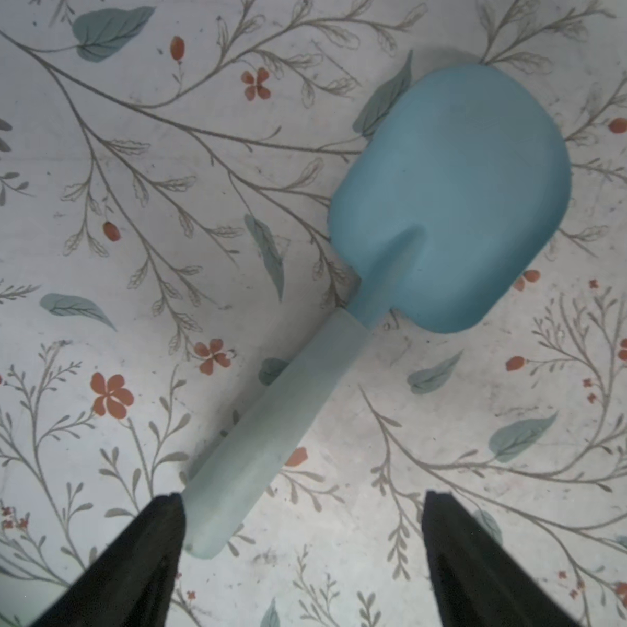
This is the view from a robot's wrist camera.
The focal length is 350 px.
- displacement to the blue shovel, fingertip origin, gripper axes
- 0.058 meters right; 0.064 meters up; 0.076 meters forward.
